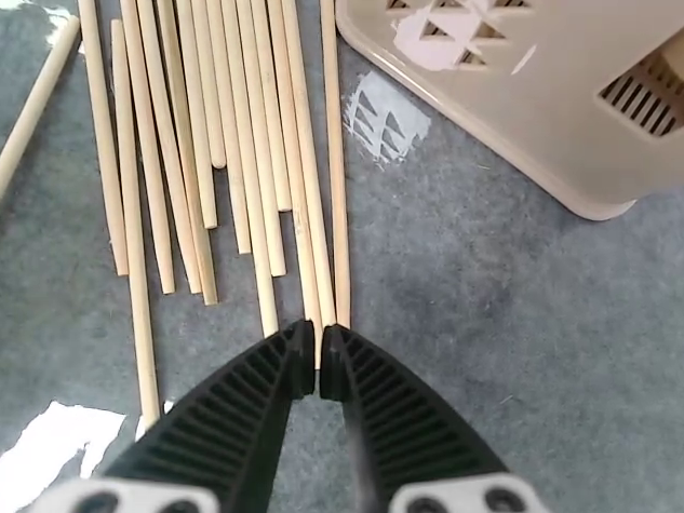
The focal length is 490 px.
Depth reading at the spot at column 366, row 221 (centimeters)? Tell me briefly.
About 19.1 cm.
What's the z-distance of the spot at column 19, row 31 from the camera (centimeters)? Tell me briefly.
Looks like 19.1 cm.
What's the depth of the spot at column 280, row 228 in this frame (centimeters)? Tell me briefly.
Close to 18.7 cm.
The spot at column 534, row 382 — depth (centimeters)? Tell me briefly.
The spot at column 534, row 382 sits about 18.8 cm away.
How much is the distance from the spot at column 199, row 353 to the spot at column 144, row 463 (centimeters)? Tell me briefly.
I get 9.9 cm.
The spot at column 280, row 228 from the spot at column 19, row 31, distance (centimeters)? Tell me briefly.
It's about 12.7 cm.
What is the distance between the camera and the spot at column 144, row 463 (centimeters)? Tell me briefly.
I'd say 8.3 cm.
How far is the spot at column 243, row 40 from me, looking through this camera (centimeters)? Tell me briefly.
That's 19.2 cm.
